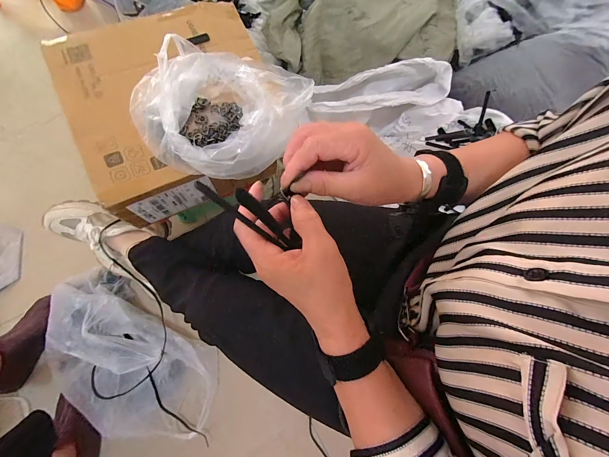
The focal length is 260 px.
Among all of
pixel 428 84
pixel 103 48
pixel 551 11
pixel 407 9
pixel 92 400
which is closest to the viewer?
pixel 103 48

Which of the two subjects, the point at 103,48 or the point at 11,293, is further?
the point at 11,293

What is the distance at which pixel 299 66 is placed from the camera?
752 mm

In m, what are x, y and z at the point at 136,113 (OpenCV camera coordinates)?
(-0.299, -0.205, 0.465)

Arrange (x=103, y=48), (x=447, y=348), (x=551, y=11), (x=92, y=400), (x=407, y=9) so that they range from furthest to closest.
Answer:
1. (x=551, y=11)
2. (x=407, y=9)
3. (x=92, y=400)
4. (x=103, y=48)
5. (x=447, y=348)

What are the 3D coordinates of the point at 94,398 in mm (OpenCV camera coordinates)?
(-448, 362, 557)

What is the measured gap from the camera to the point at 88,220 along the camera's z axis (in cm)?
59.0

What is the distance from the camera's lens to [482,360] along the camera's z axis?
16.0 cm

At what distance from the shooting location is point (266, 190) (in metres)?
0.771

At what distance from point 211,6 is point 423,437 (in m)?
0.781

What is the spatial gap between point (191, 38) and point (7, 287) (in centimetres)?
81.1

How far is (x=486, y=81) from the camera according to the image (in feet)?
2.667

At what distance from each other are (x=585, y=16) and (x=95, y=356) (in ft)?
5.562

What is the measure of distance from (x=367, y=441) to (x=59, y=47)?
0.769m

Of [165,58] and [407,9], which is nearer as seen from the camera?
[165,58]

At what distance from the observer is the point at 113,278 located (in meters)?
0.693

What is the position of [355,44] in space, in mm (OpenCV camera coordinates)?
(139, -498, 709)

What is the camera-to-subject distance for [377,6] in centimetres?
70.3

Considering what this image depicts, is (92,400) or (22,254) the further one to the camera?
(22,254)

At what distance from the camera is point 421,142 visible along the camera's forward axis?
0.771 metres

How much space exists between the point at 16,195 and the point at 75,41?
0.576 metres

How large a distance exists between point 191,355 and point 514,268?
0.671m

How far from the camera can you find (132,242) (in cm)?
59.9
